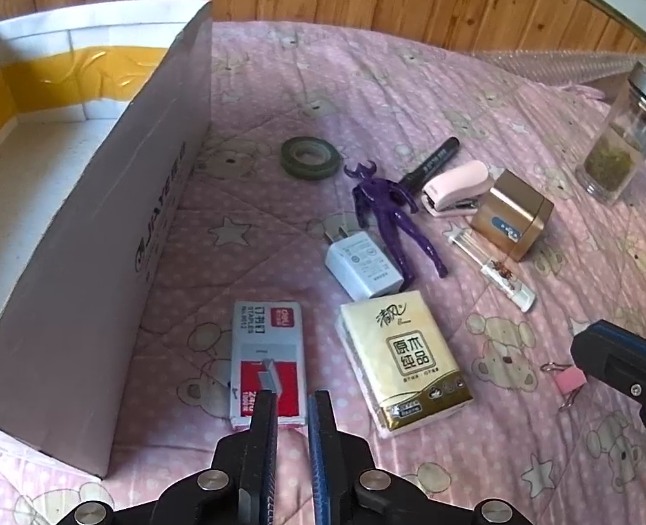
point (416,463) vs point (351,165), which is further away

Point (351,165).

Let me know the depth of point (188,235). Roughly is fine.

255mm.

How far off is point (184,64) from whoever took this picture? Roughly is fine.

211mm.

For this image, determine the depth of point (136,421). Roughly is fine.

175mm.

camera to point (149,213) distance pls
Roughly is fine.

198mm.

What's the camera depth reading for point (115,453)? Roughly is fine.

162mm.

